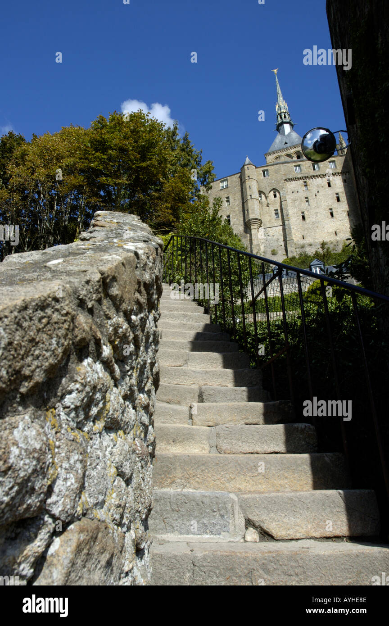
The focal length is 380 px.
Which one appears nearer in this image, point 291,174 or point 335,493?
point 335,493

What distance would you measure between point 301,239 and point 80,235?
44188 millimetres

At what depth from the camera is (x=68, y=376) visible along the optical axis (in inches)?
43.3

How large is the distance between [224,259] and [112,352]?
26.0 ft

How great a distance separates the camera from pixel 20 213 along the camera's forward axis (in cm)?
1884

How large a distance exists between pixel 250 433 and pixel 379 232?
208 cm

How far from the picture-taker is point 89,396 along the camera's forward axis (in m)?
1.21

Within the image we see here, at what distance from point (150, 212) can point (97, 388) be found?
53.8ft

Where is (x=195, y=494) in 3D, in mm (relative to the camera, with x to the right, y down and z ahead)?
(6, 1004, 2098)

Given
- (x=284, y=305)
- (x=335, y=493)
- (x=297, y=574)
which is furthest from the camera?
(x=284, y=305)

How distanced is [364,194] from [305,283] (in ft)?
4.95

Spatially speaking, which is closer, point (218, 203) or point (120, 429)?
point (120, 429)

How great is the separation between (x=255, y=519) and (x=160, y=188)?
16.7m

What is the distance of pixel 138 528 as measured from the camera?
64.8 inches

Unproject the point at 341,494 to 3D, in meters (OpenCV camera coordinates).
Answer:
(0.85, 1.05, 2.19)

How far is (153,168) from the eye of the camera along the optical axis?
53.7 feet

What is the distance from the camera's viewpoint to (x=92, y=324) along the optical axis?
127 centimetres

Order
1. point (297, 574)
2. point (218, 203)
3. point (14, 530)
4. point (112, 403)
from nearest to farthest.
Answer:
point (14, 530) < point (112, 403) < point (297, 574) < point (218, 203)

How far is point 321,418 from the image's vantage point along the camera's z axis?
2.95 m

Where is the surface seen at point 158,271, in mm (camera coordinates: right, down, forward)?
(-246, -283, 2611)

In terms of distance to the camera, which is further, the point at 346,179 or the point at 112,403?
the point at 346,179

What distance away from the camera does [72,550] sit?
0.96m

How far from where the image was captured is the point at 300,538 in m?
2.05
